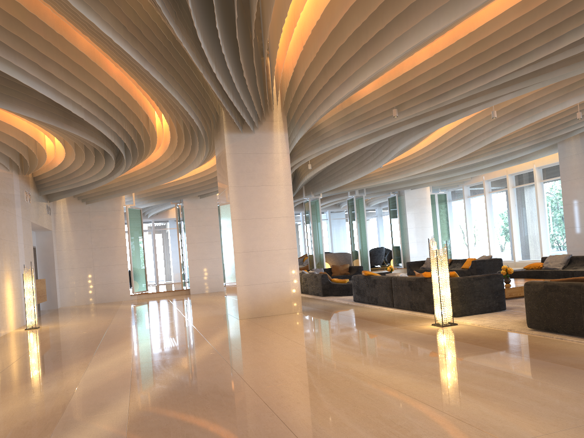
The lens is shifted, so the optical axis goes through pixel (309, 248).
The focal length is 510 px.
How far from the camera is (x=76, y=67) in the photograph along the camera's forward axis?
22.4ft

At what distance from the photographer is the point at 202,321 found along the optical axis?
9611 mm

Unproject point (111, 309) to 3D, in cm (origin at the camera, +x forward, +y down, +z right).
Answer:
(1459, 177, -571)

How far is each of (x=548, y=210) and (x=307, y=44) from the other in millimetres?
13314

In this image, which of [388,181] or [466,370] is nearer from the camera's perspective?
[466,370]

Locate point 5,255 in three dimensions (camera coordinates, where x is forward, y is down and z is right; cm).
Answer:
(1072, 15, -644)

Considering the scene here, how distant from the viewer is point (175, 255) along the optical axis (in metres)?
25.9

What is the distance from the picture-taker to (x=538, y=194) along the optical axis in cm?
1771

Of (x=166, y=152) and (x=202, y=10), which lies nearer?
(x=202, y=10)

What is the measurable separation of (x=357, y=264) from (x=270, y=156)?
1214 cm

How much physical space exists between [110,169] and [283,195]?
200 inches

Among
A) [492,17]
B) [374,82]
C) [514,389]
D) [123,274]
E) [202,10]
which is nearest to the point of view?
[514,389]

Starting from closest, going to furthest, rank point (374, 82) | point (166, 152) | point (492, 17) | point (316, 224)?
point (492, 17) → point (374, 82) → point (166, 152) → point (316, 224)

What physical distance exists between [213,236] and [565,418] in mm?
16732

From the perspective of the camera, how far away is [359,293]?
10501mm

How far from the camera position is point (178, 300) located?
52.0ft

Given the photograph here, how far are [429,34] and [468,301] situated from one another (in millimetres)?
3749

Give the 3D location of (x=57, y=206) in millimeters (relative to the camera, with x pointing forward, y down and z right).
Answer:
(17515, -1436, -8734)

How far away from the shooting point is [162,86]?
7.10m

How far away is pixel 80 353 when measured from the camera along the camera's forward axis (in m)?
7.04

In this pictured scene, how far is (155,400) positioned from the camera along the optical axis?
13.9 feet

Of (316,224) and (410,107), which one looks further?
(316,224)

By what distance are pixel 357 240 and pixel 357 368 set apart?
1643 cm
